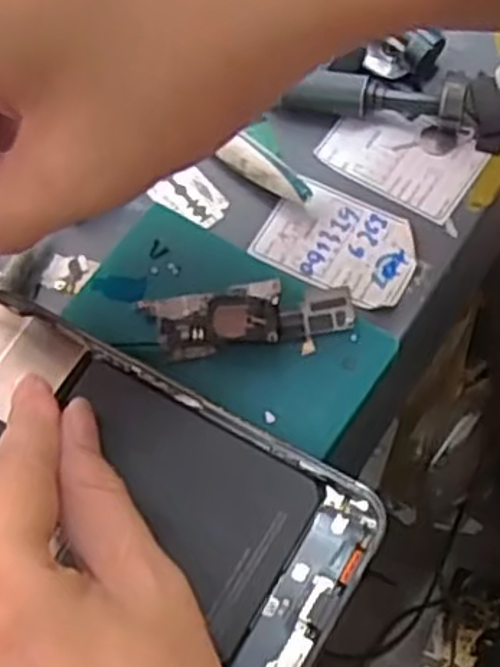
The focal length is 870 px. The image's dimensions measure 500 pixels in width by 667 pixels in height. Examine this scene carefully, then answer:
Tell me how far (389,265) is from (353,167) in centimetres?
4.6

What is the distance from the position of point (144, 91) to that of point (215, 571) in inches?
5.58

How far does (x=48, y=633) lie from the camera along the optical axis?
0.194 meters

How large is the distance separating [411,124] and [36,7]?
195mm

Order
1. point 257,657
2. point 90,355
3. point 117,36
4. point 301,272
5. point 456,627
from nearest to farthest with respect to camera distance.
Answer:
point 117,36 → point 257,657 → point 90,355 → point 301,272 → point 456,627

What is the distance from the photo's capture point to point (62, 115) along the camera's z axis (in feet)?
0.662

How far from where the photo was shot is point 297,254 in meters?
0.331

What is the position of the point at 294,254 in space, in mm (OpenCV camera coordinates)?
(17, -30, 332)

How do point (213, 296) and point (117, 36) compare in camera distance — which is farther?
point (213, 296)

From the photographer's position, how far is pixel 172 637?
21.4 centimetres

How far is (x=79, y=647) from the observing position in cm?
19.6

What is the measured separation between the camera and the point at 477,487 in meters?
0.994

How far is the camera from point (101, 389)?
0.940ft

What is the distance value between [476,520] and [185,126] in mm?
863

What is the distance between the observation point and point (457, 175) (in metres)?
0.337

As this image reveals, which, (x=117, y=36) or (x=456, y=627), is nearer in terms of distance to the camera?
(x=117, y=36)

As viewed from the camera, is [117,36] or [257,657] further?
[257,657]

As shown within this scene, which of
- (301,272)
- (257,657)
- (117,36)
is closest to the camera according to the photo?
(117,36)

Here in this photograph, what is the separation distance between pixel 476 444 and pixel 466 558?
13.2cm

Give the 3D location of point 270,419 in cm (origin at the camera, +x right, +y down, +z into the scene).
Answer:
(0.7, 2.9, 28.6)

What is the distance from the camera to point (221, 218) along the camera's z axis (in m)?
0.342

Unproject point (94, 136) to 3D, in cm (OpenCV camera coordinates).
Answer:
(-3.5, -4.5, 20.1)

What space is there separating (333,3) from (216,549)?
157mm
